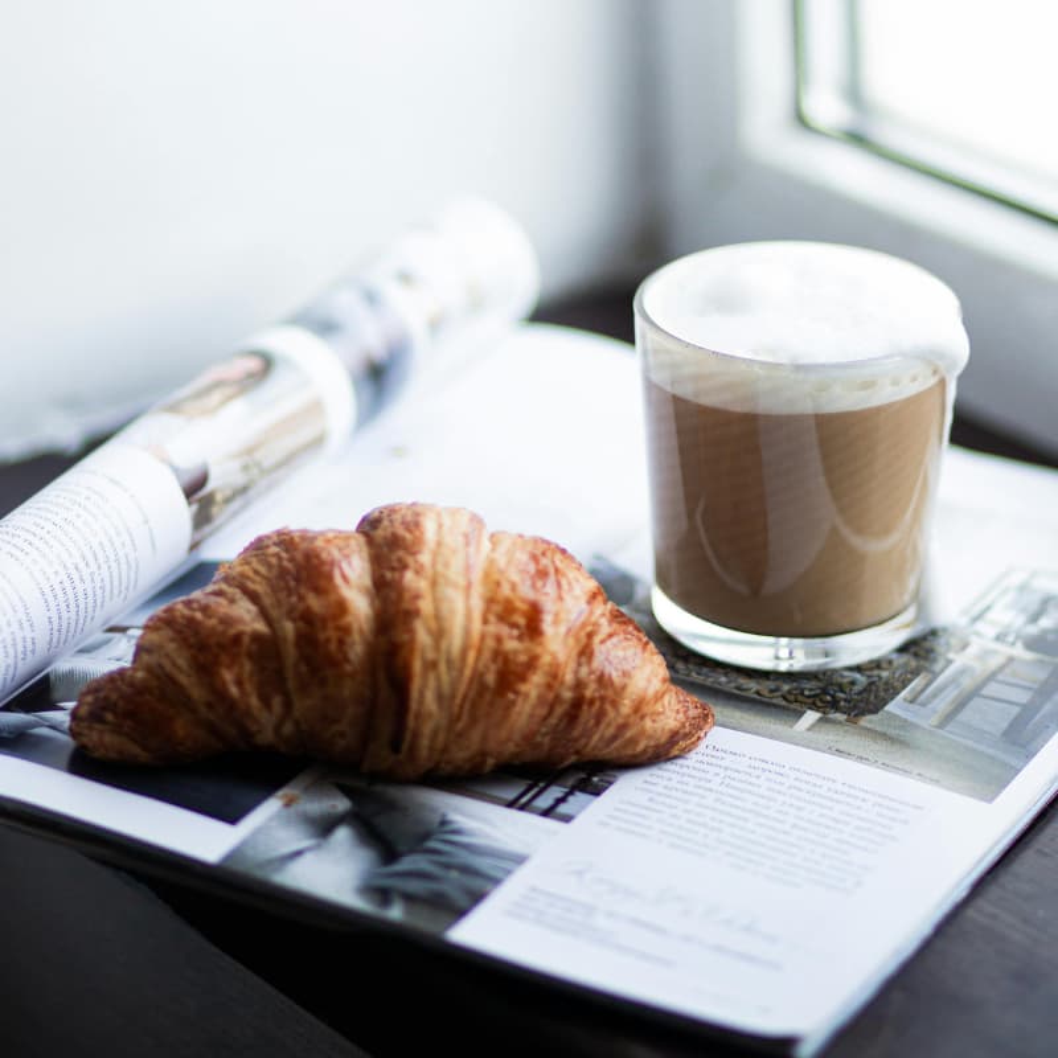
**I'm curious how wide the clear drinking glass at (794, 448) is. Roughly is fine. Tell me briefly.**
Somewhere near 76 mm.

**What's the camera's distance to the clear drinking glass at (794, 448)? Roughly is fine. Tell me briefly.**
Estimated at 581 mm.

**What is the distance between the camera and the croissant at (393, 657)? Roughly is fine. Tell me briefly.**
543 mm, roughly.

